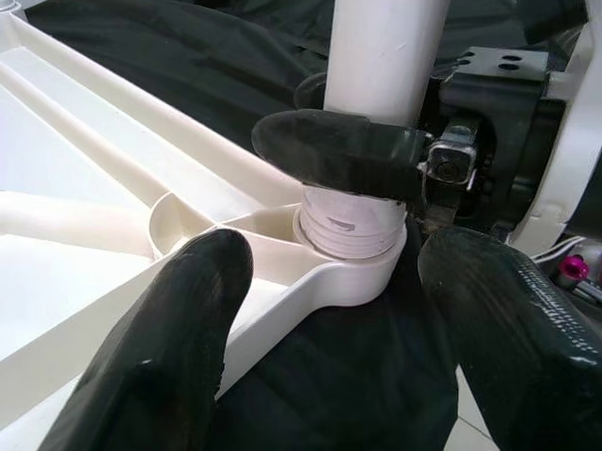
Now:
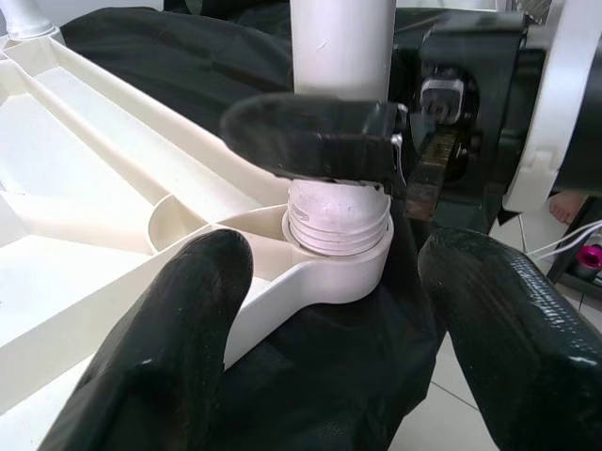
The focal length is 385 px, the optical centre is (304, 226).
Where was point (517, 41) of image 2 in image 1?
moved
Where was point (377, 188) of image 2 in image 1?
moved
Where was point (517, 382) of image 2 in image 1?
on the gripper
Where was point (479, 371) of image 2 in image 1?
on the gripper
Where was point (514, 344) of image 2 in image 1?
on the gripper
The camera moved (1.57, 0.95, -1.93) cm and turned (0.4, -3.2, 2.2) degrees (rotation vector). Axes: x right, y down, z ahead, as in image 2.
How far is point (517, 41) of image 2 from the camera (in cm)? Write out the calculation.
Match in image 1: it moved, so can't triangulate
Estimated depth: about 9.5 cm
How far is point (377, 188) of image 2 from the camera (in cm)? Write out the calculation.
Match in image 1: it moved, so can't triangulate
Estimated depth: about 13.2 cm
